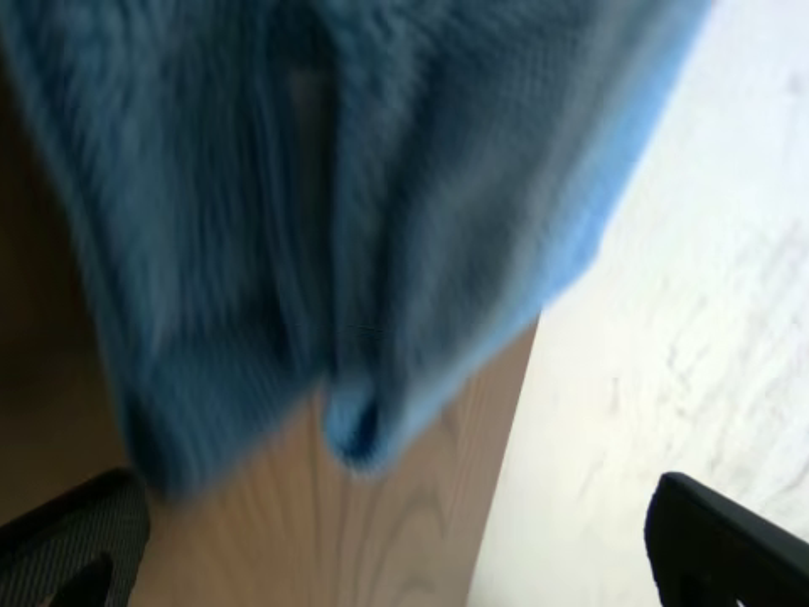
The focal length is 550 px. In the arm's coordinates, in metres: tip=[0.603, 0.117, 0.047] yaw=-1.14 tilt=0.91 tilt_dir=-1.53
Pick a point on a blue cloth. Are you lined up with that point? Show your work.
Blue cloth: at (273, 285)
Spot straight below the gripper: (255, 390)
Offset right in the picture ≈ 0.010 m
Offset up in the picture ≈ 0.022 m
Picture right, in the arm's axes = (cos(yaw), sin(yaw)) = (cos(-1.14), sin(-1.14)) = (0.418, -0.909)
Picture up, in the arm's axes = (-sin(yaw), cos(yaw)) = (0.909, 0.418)
Move = offset right * picture right + offset up * picture up = 0.010 * (0.418, -0.909) + 0.022 * (0.909, 0.418) = (0.024, 0.000) m
New position = tip + move = (0.603, 0.117) + (0.024, 0.000) = (0.627, 0.117) m
Length of the move = sqrt(0.024^2 + 0.000^2) = 0.024 m
Lined up (within 0.02 m)? 0.024 >= 0.02, so no
